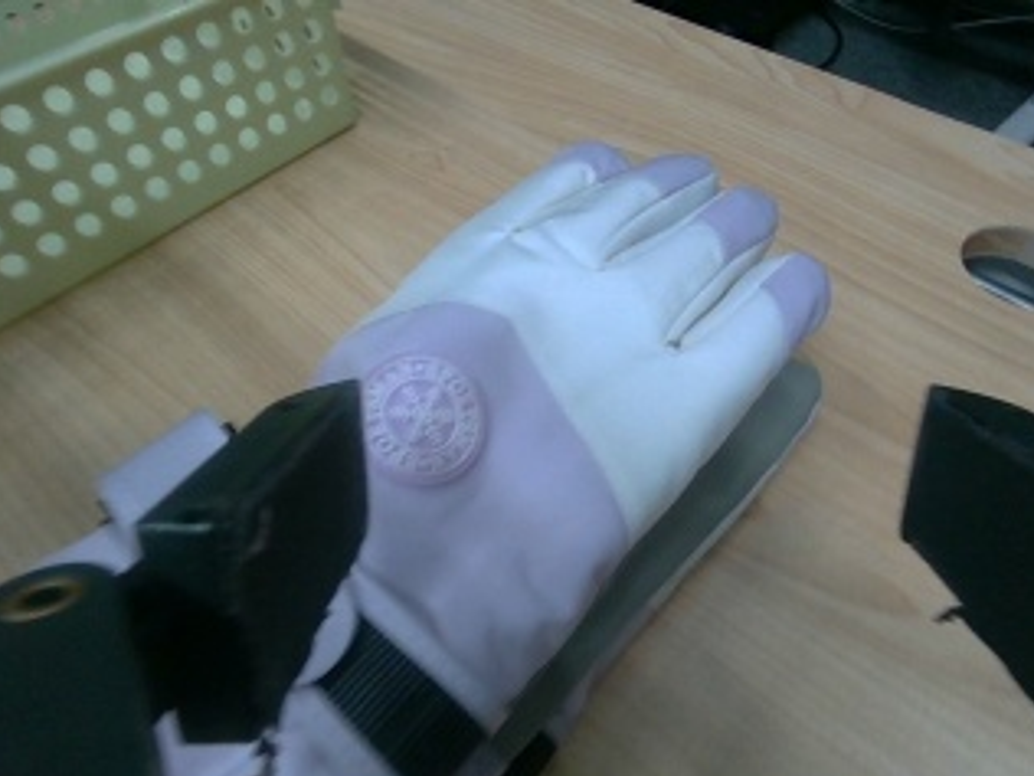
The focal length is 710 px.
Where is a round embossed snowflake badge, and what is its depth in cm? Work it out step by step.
Location: (423, 410)
Endpoints: (423, 358), (423, 482)
Apparent size = 482 - 358 = 124 px
Actual size ≈ 2.9 cm
Depth = focal length × actual size / apparent size = 710 × 2.9 / 124 = 16.6 cm
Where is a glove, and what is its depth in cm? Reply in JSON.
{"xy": [564, 361], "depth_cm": 17.1}
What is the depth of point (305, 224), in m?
0.311
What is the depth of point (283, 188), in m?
0.326
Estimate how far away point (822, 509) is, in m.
0.223
